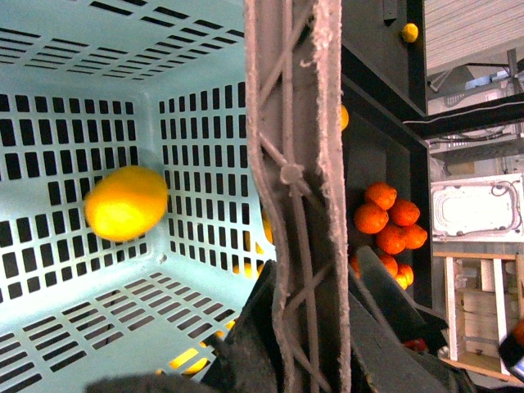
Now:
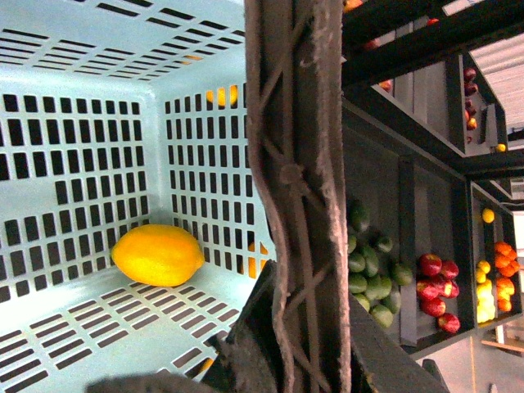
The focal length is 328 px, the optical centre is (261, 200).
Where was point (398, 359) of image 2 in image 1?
on the gripper
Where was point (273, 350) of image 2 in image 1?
on the gripper
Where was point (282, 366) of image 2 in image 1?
on the gripper
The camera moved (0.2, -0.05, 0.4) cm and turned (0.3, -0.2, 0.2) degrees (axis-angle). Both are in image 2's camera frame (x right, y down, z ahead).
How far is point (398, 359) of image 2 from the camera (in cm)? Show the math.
In image 1: it moves with the camera, so can't triangulate
Depth ≈ 6.1 cm
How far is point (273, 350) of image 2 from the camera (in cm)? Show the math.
In image 1: it moves with the camera, so can't triangulate
Depth ≈ 7.1 cm
